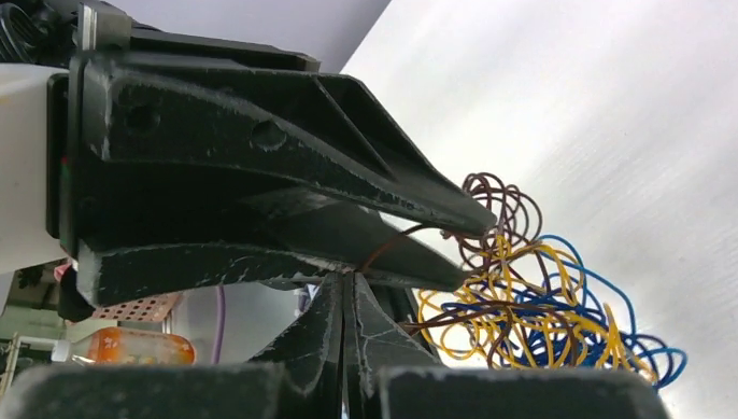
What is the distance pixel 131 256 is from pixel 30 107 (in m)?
0.046

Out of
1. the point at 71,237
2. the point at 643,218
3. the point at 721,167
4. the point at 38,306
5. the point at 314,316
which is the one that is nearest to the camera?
the point at 314,316

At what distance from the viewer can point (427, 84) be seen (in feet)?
1.640

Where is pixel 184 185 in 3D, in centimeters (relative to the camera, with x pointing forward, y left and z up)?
(14.3, 5.8, 0.7)

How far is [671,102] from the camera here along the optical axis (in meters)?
0.308

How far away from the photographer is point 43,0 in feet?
0.561

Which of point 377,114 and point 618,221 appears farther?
point 618,221

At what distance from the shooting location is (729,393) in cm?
24.3

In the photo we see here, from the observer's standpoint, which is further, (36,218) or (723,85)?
(723,85)

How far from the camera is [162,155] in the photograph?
117 mm

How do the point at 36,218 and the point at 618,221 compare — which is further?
the point at 618,221

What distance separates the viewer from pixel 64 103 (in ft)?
0.394

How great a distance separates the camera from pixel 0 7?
148mm

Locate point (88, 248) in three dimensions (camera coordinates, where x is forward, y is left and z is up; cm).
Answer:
(12.4, 7.8, -1.1)

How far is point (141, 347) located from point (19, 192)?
655mm

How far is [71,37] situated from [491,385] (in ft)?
0.637

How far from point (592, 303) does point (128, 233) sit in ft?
0.922

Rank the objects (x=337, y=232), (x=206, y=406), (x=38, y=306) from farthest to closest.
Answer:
(x=38, y=306) → (x=337, y=232) → (x=206, y=406)

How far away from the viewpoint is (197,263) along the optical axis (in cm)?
14.2

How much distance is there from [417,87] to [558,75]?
167mm

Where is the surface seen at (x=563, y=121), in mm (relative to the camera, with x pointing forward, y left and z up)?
(363, -148, 67)

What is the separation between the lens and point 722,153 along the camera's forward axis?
0.912ft

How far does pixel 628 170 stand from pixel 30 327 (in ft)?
16.919
